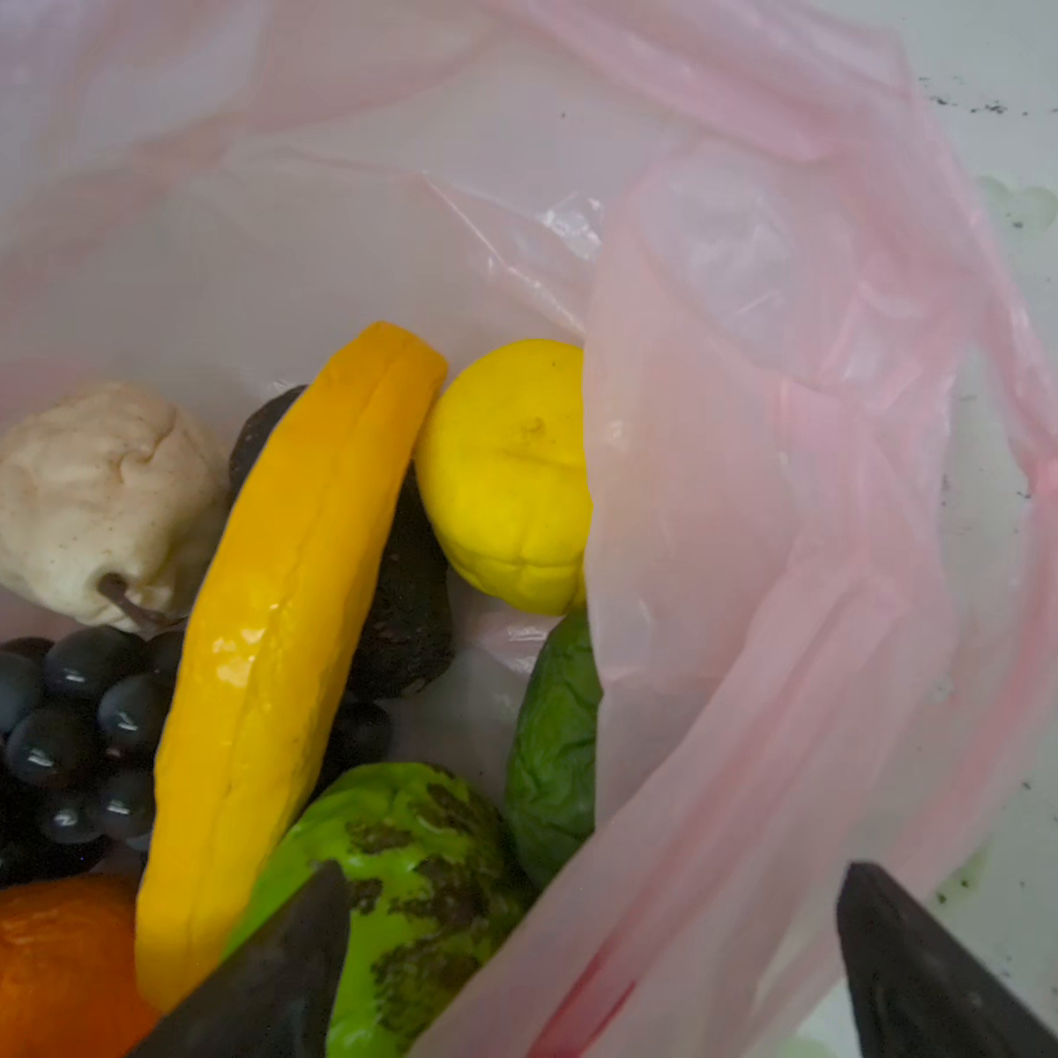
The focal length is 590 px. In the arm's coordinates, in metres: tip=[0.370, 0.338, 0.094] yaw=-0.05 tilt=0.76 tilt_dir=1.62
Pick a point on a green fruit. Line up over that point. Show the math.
Green fruit: at (551, 765)
Going straight down, the gripper lands at: (616, 829)
Offset right in the image ≈ -0.011 m
Offset up in the image ≈ 0.018 m
Image right, in the arm's axes = (cos(yaw), sin(yaw)) = (cos(-0.05), sin(-0.05)) = (0.999, -0.050)
Image up, in the arm's axes = (-sin(yaw), cos(yaw)) = (0.050, 0.999)
Move = offset right × image right + offset up × image up = -0.011 × (0.999, -0.050) + 0.018 × (0.050, 0.999) = (-0.010, 0.019) m
Target = tip + move = (0.370, 0.338) + (-0.010, 0.019) = (0.360, 0.357) m
Distance to move = √((-0.010)² + 0.019²) = 0.021 m
Already lined up (within 0.02 m)? 0.021 ≥ 0.02, so no
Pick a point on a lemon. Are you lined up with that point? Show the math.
Lemon: at (503, 482)
Going straight down, the gripper lands at: (616, 829)
Offset right in the image ≈ -0.023 m
Offset up in the image ≈ 0.078 m
Image right, in the arm's axes = (cos(yaw), sin(yaw)) = (cos(-0.05), sin(-0.05)) = (0.999, -0.050)
Image up, in the arm's axes = (-sin(yaw), cos(yaw)) = (0.050, 0.999)
Move = offset right × image right + offset up × image up = -0.023 × (0.999, -0.050) + 0.078 × (0.050, 0.999) = (-0.019, 0.079) m
Target = tip + move = (0.370, 0.338) + (-0.019, 0.079) = (0.351, 0.417) m
Distance to move = √((-0.019)² + 0.079²) = 0.081 m
Lined up (within 0.02 m)? 0.081 ≥ 0.02, so no
